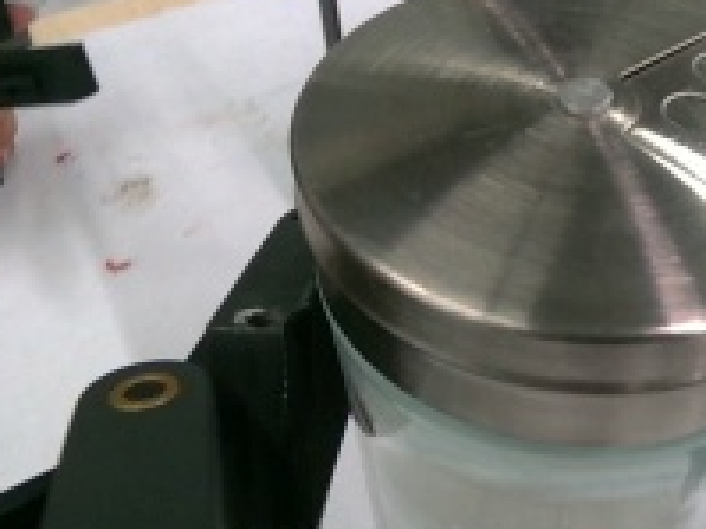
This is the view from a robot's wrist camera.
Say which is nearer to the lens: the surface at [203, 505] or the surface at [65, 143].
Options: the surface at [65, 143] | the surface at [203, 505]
the surface at [203, 505]
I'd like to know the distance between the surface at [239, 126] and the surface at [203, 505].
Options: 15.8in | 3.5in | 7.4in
15.8in
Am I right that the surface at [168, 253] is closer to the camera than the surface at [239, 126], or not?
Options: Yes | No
Yes
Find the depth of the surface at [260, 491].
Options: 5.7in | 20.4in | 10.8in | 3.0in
3.0in
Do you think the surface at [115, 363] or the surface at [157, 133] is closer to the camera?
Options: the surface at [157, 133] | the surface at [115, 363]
the surface at [115, 363]
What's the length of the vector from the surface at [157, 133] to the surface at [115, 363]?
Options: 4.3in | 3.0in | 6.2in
6.2in
